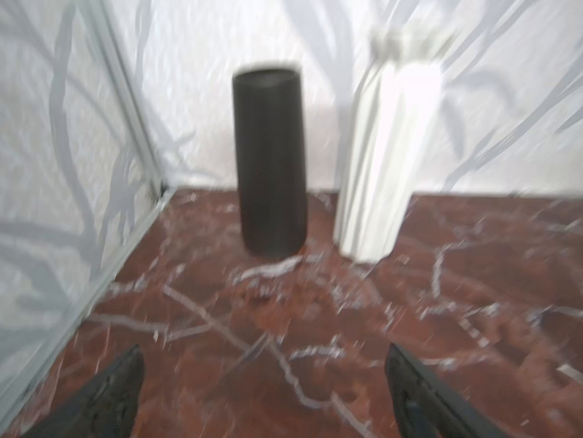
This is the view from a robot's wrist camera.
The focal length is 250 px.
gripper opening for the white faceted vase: 0.07 m.
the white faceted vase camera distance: 0.22 m.
